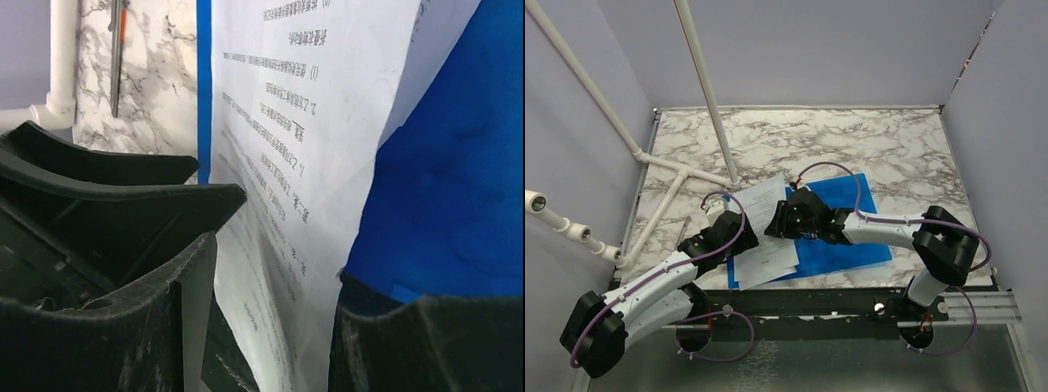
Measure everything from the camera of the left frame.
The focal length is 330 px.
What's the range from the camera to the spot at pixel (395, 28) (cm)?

7

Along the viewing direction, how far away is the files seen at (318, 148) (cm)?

11

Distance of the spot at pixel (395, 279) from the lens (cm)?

18

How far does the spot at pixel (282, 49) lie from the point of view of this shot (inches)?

5

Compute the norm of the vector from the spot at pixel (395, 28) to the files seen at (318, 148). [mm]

41

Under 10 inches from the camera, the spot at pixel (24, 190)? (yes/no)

Yes

